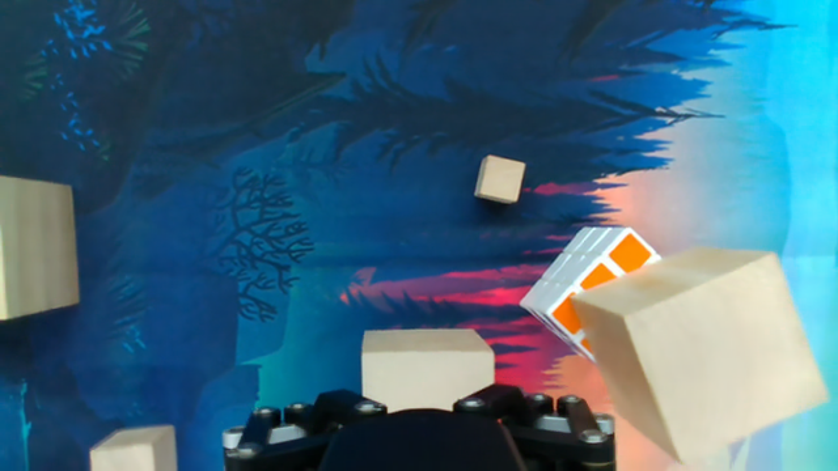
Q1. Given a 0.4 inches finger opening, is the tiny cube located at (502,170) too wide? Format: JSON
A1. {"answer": true}

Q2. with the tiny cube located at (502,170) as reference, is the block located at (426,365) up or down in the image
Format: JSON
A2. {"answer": "down"}

